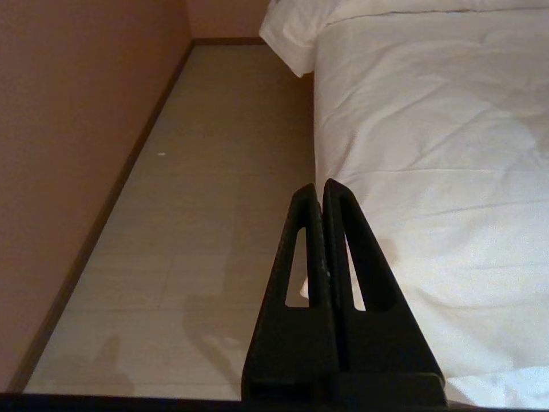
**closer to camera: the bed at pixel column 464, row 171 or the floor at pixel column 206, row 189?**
The bed

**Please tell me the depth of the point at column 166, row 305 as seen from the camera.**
1.06 m

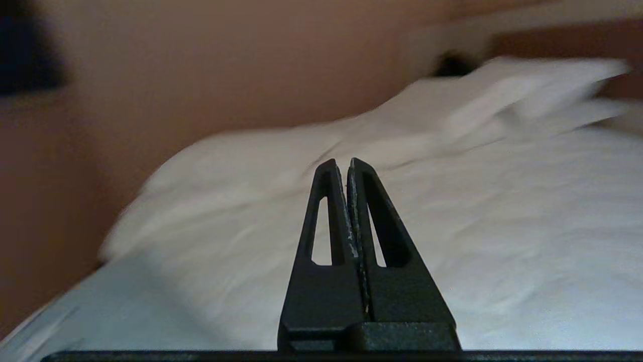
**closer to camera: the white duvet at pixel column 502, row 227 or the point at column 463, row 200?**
The white duvet at pixel column 502, row 227

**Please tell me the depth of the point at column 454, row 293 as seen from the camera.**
0.69 m

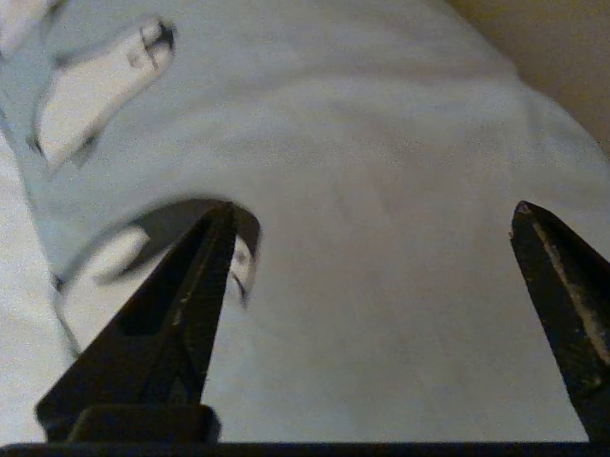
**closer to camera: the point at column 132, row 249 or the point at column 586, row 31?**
The point at column 132, row 249

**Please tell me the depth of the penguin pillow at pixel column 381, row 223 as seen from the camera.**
0.16 m

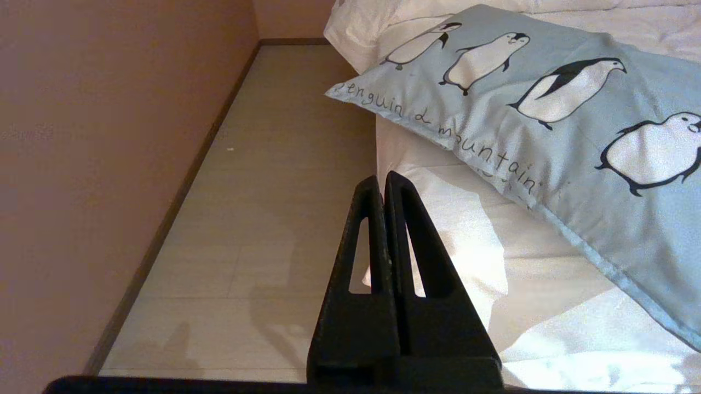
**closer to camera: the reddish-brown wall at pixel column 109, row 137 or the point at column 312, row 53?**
The reddish-brown wall at pixel column 109, row 137

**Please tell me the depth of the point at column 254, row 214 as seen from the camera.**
1.25 m

